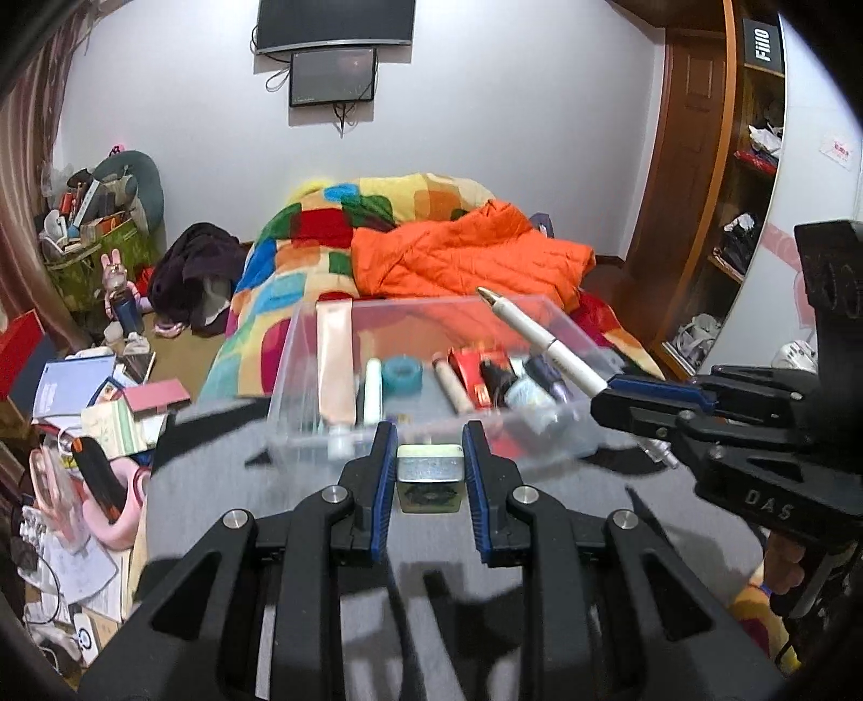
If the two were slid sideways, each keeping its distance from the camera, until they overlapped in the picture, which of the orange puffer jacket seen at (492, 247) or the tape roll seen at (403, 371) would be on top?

The tape roll

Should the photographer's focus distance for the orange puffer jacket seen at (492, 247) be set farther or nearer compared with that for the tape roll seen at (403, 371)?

Farther

